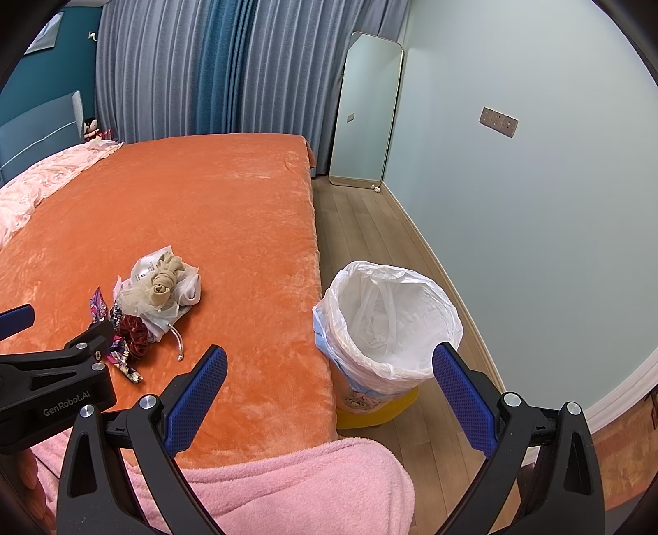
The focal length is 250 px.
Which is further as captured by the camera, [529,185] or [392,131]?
[392,131]

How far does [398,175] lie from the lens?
190.7cm

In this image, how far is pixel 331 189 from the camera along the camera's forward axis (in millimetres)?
2054

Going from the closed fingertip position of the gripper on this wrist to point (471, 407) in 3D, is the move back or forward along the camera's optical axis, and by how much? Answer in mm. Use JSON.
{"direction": "back", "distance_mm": 55}

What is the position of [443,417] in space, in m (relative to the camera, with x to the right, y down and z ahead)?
(0.424, 0.530, 0.786)

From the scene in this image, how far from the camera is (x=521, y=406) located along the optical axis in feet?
0.20

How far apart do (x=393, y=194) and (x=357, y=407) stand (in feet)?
6.07

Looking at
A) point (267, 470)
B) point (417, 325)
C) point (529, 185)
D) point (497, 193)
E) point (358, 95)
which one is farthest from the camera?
point (358, 95)

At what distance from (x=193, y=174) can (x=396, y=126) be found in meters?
1.75

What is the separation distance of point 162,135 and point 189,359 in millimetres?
2315

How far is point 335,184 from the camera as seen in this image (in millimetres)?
2166

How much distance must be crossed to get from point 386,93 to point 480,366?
2.14m

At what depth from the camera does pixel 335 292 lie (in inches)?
16.64

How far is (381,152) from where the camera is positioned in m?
2.09

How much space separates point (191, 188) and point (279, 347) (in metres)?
0.68

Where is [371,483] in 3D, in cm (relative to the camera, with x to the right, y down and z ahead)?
(4.9, 24.3, 22.5)

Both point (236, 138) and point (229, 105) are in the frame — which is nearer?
point (236, 138)

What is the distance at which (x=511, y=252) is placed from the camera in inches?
33.54

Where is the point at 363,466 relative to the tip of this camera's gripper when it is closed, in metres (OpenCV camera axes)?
(0.039, 0.196, 0.120)

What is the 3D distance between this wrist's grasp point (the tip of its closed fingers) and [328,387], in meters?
0.26

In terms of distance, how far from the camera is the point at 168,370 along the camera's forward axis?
0.31m

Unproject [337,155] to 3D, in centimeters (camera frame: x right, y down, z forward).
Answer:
(5.9, -106.1, 206.9)

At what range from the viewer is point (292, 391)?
33.3 centimetres

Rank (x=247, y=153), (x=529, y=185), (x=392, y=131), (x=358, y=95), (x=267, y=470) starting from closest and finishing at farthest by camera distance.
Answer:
(x=267, y=470)
(x=529, y=185)
(x=247, y=153)
(x=358, y=95)
(x=392, y=131)

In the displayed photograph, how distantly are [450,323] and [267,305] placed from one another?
1.119ft

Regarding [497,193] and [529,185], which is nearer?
[529,185]

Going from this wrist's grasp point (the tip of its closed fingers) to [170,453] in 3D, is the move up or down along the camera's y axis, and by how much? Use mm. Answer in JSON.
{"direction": "down", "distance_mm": 19}
